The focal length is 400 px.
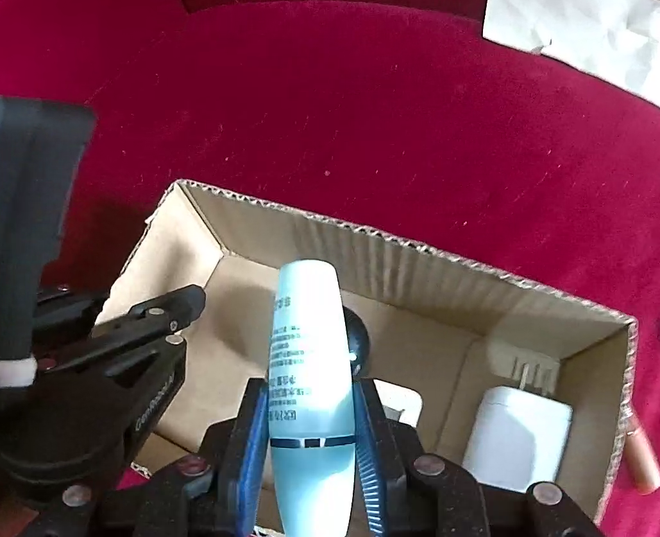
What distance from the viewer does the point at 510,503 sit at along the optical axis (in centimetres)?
6.8

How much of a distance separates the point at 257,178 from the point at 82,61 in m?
0.270

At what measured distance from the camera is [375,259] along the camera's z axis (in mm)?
167

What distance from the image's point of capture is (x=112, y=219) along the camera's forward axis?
250 millimetres

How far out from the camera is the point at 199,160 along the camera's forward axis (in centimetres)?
25.5

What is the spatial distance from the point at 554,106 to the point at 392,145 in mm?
123

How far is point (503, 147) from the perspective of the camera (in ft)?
0.720

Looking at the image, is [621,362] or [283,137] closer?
[621,362]

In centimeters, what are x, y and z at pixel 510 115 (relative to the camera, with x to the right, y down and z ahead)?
(11.9, -10.1, 22.6)

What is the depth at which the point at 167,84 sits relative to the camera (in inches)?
11.68

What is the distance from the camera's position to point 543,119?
222mm

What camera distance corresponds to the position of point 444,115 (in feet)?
0.768

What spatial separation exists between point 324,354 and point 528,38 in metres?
0.311

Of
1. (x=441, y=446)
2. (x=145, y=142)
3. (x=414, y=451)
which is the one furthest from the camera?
(x=145, y=142)

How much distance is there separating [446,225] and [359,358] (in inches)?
3.63

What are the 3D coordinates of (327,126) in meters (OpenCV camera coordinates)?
(-0.001, -0.093, 0.246)

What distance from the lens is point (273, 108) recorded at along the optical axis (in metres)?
0.260

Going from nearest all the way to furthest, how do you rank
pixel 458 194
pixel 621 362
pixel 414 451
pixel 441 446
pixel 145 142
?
pixel 414 451 < pixel 621 362 < pixel 441 446 < pixel 458 194 < pixel 145 142

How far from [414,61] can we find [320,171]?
0.384ft

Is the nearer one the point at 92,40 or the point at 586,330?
the point at 586,330

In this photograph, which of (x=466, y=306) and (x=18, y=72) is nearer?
(x=466, y=306)

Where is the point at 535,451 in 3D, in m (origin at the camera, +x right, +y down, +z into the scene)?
(0.088, 0.075, 0.136)

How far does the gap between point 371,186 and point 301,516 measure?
17.6 centimetres
